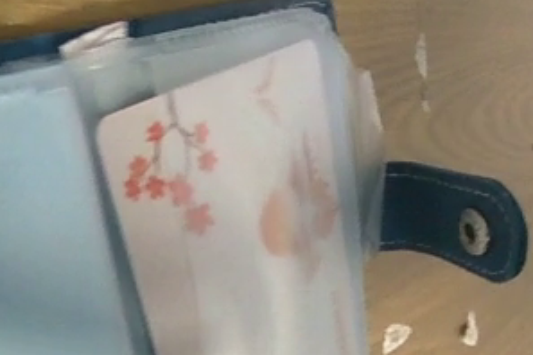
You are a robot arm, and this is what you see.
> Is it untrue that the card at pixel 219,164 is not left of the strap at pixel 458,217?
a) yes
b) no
a) yes
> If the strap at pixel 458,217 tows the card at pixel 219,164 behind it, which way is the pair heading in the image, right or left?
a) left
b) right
b) right
